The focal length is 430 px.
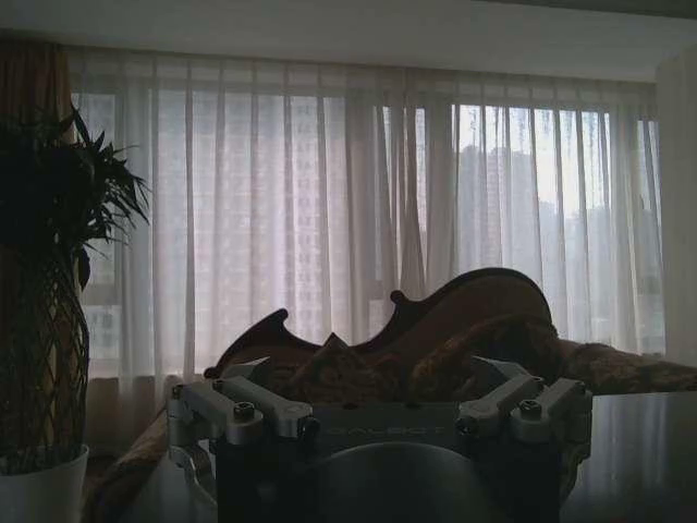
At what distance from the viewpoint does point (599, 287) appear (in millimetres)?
2910

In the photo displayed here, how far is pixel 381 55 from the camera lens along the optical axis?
243.1 cm

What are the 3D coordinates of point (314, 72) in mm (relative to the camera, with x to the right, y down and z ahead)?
(-220, -1181, 2628)

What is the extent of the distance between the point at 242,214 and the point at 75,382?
122.6 cm

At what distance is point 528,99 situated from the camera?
2.869 metres

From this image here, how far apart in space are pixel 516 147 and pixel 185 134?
210.7cm

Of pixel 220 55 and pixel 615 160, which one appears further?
pixel 615 160

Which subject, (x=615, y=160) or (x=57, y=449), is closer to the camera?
(x=57, y=449)

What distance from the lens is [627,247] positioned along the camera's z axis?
9.708 ft

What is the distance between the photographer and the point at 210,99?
2.533 m

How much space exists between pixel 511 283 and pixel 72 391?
6.616 feet

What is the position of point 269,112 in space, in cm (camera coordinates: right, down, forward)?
(-48.6, -91.7, 258.4)

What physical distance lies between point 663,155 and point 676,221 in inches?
15.50

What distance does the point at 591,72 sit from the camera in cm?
263.4

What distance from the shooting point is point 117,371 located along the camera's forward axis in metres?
2.461

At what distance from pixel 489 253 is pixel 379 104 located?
119.1 centimetres

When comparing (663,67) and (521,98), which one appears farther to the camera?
(521,98)

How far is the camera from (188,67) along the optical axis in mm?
2522

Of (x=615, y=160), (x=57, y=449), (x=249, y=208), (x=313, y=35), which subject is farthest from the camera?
(x=615, y=160)

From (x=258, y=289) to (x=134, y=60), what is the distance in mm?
1512

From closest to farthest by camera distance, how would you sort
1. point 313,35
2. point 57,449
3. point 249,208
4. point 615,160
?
point 57,449, point 313,35, point 249,208, point 615,160

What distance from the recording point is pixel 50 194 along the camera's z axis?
5.398ft

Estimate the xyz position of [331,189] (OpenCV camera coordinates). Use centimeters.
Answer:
(-11.3, -46.4, 263.6)
